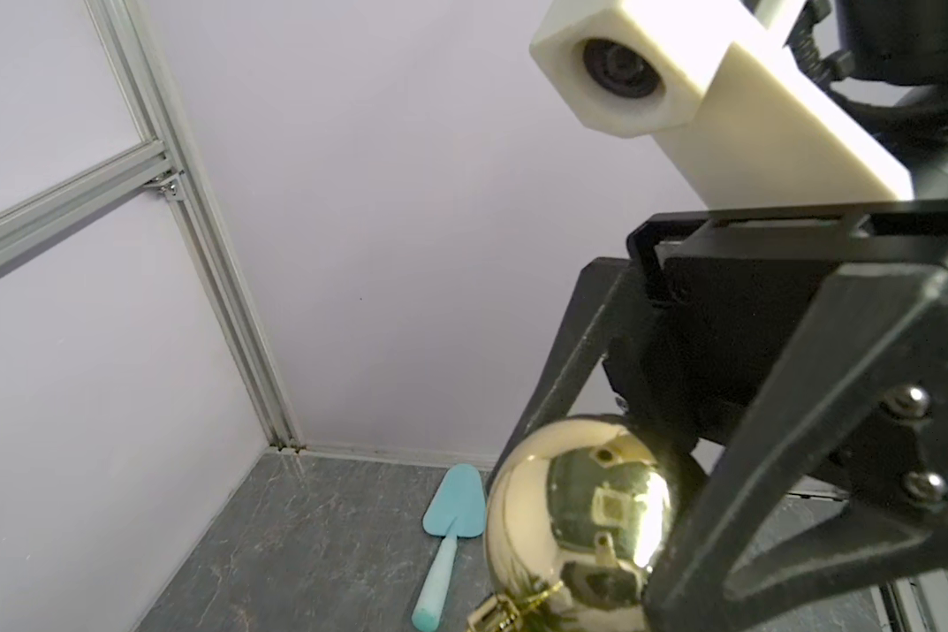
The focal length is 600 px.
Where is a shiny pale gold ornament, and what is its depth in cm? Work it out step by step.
Location: (593, 486)
Edges: (487, 527), (656, 555)
Size in the image = √((656 − 487)² + (555 − 527)²) = 171 px
Real size ≈ 3.5 cm
Distance from the camera = focal length × real size / size in the image = 600 × 3.5 / 171 = 12.3 cm
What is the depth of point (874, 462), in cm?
11.7
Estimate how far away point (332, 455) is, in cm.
81.6
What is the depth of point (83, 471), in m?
0.612
